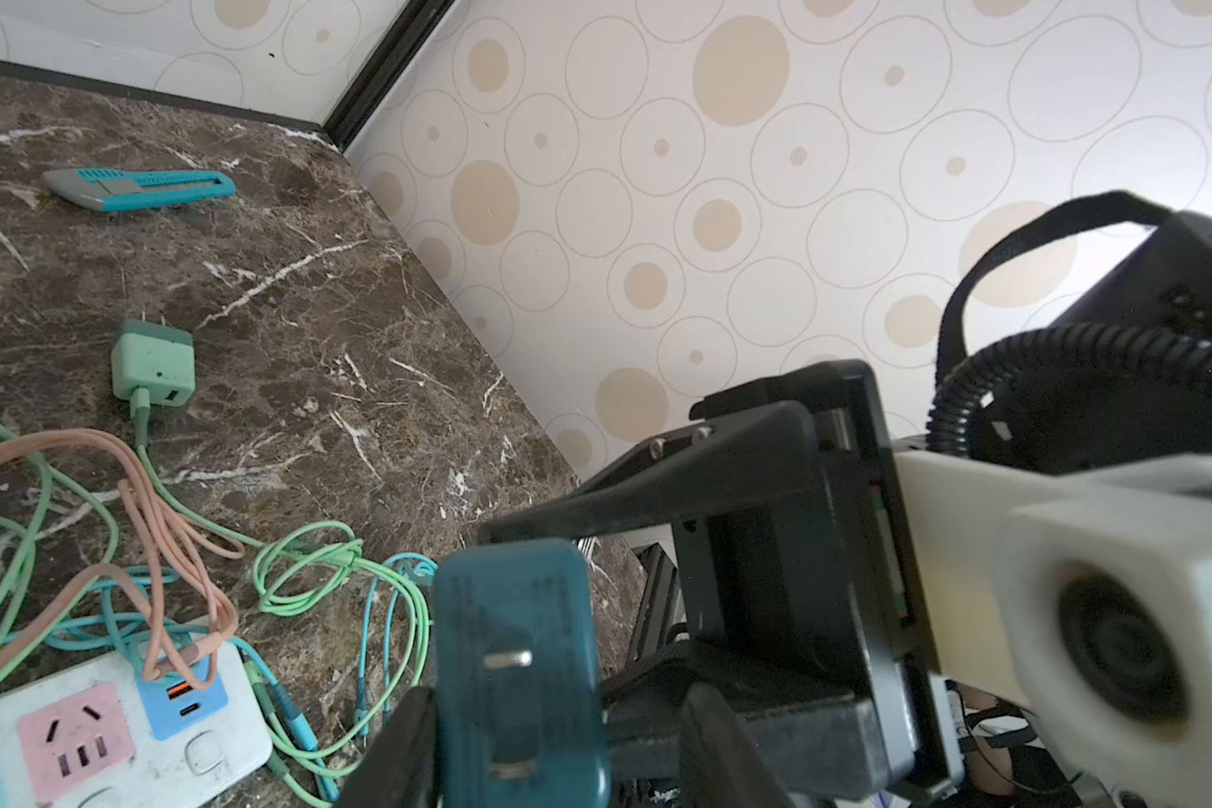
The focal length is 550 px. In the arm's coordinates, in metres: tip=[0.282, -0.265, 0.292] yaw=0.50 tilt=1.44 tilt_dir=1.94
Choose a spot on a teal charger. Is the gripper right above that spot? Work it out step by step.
Teal charger: pixel (525, 756)
Where the gripper would land: (553, 717)
Error right in the image ≈ -0.007 m
Error up in the image ≈ -0.008 m
Image right, in the arm's axes = (cos(yaw), sin(yaw)) = (cos(0.50), sin(0.50)) = (0.878, 0.479)
Image up, in the arm's axes = (-sin(yaw), cos(yaw)) = (-0.479, 0.878)
Move = error right * image right + error up * image up = -0.007 * (0.878, 0.479) + (-0.008) * (-0.479, 0.878) = (-0.002, -0.010) m
Goal = tip + move = (0.282, -0.265) + (-0.002, -0.010) = (0.280, -0.275) m
Length of the move = sqrt((-0.002)^2 + (-0.010)^2) = 0.010 m
Lined up (within 0.02 m)? 0.010 < 0.02, so yes
